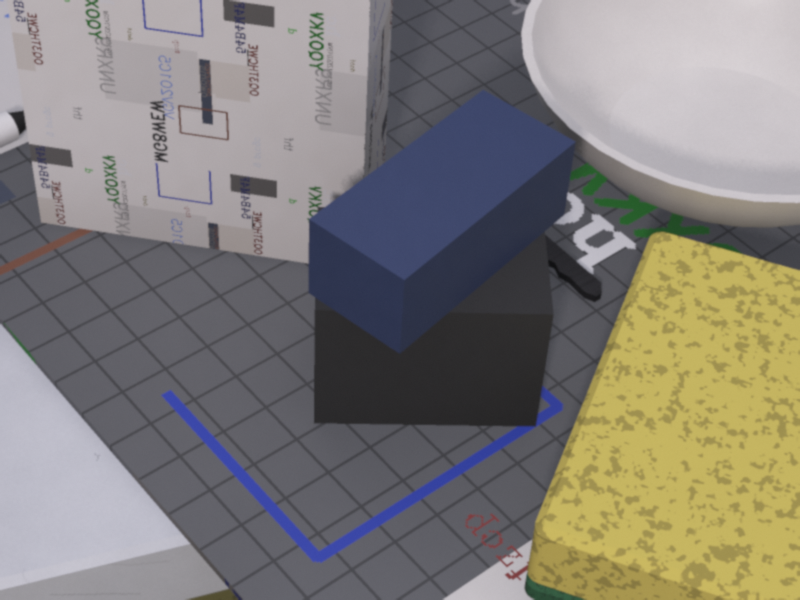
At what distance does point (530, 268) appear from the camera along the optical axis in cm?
41.5

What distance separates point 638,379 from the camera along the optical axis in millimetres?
411

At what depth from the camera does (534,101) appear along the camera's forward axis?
1.731 feet

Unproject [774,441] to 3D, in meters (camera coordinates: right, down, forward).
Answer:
(0.090, 0.034, 0.399)

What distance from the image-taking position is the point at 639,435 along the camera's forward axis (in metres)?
0.399

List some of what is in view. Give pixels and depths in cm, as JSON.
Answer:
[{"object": "block", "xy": [438, 219], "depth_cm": 39.0}]

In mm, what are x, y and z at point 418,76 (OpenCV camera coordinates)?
(6, -72, 534)

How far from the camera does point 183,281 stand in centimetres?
46.6

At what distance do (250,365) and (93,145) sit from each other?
7.4 centimetres

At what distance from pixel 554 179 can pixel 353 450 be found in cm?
8.6

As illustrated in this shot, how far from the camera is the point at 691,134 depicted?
1.685 ft

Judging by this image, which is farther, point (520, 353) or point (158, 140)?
point (158, 140)

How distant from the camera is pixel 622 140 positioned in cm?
51.0

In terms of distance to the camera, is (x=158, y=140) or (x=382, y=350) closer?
(x=382, y=350)

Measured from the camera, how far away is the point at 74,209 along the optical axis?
1.552 ft

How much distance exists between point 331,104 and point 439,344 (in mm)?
69

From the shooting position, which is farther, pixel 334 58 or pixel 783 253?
pixel 783 253

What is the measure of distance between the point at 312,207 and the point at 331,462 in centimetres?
7.4
